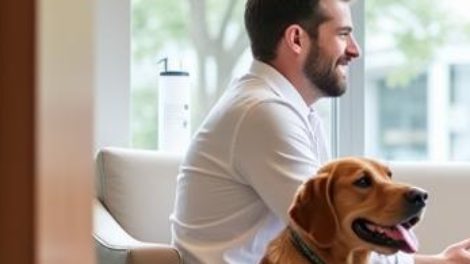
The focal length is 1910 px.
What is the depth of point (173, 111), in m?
5.035
